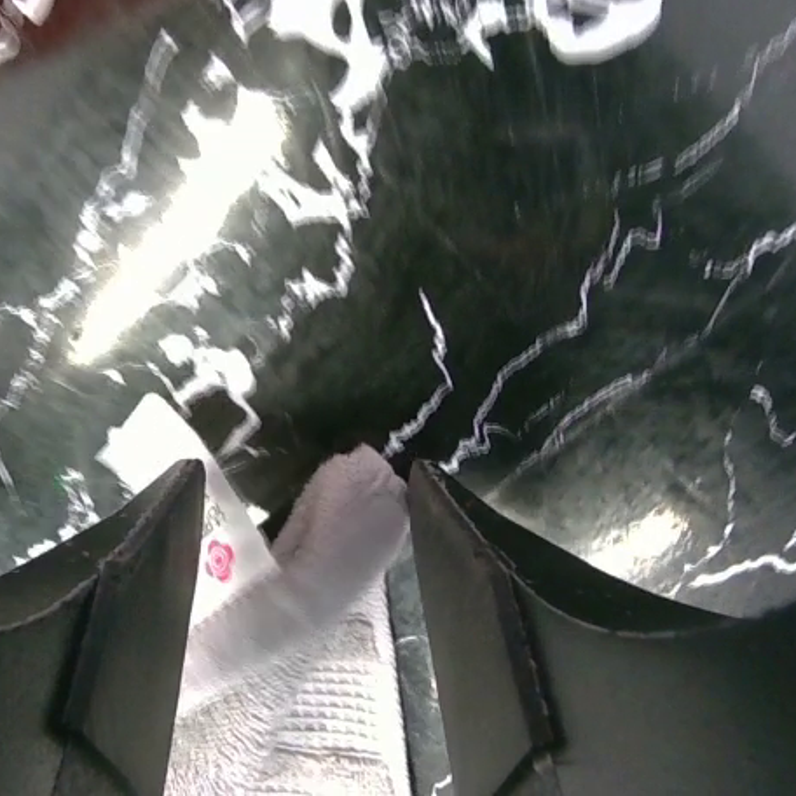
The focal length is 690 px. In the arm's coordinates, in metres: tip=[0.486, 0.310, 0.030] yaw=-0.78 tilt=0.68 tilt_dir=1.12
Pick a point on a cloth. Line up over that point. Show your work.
Cloth: pixel (288, 704)
Where the gripper would land: (322, 449)
Offset right in the picture ≈ -0.009 m
Offset up in the picture ≈ -0.075 m
Picture right, in the arm's axes = (cos(yaw), sin(yaw)) = (cos(-0.78), sin(-0.78)) = (0.711, -0.703)
Picture up, in the arm's axes = (-sin(yaw), cos(yaw)) = (0.703, 0.711)
Move = offset right · picture right + offset up · picture up = -0.009 · (0.711, -0.703) + (-0.075) · (0.703, 0.711) = (-0.059, -0.047) m
New position = tip + move = (0.486, 0.310) + (-0.059, -0.047) = (0.427, 0.263) m
Length of the move = √((-0.059)² + (-0.047)²) = 0.075 m
Already lined up (within 0.02 m)? 0.075 ≥ 0.02, so no
